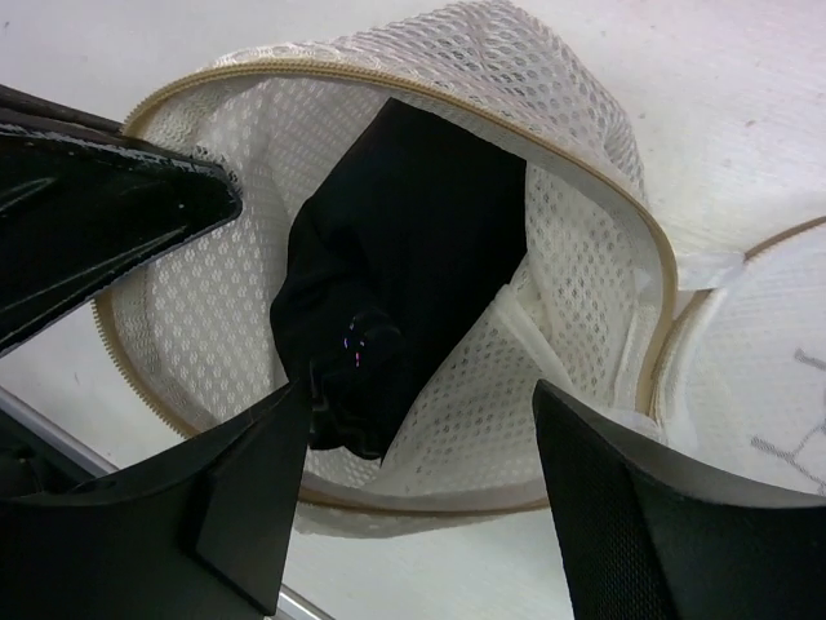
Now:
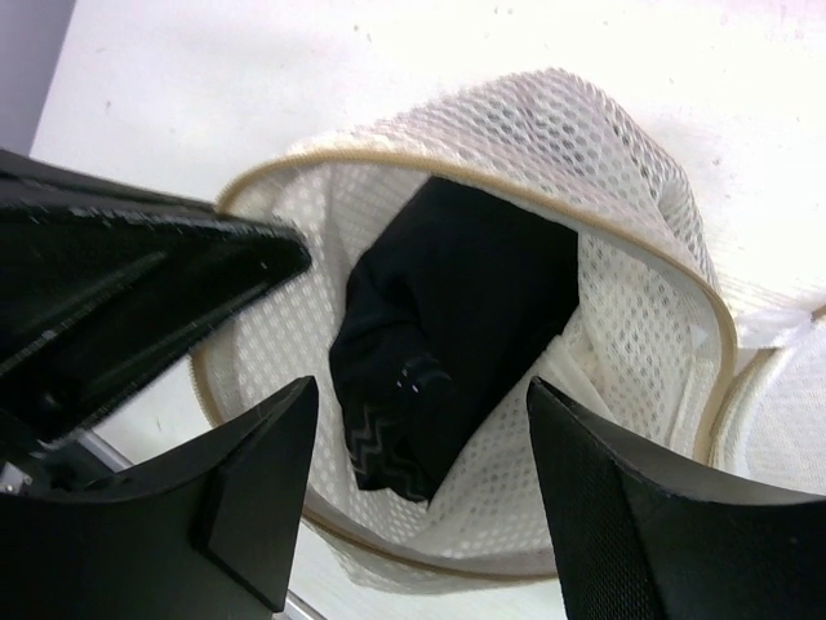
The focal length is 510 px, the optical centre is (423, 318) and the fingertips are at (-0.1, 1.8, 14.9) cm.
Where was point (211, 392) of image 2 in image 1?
[122, 344]
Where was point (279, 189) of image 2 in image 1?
[204, 113]
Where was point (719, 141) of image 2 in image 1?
[645, 96]
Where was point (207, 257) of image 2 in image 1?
[108, 189]
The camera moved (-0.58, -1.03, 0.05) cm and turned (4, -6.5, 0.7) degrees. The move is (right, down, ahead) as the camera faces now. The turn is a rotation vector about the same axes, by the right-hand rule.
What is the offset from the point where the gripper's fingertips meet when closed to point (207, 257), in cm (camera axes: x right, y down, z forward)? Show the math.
In image 1: (108, 189)
Lens distortion: small
Without the rotation = (108, 189) rotated by (-4, 6.5, -0.7) degrees = (186, 236)
Shift in x = 186 - 207 = -21 px
Pixels from centre = 186 - 423 = -237 px
Depth = (focal length * move right - pixels from centre * move ahead) / shift = (510 * (-0.58) - (-237) * 0.05) / (-21) = (-295.8 - (-11.85)) / (-21) = -283.95 / (-21) = 13.5 cm
Right of the camera = (x - centre x) * depth / focal length = (207 - 423) * 13.5 / 510 = -5.7 cm
Down from the camera = (y - centre y) * depth / focal length = (257 - 318) * 13.5 / 510 = -1.6 cm
From the fingertips = (right, down, depth) - fingertips = (-5.7, -1.6, 13.5) - (-0.1, 1.8, 14.9) = (-5.6, -3.4, -1.4) cm
Between the fingers? no
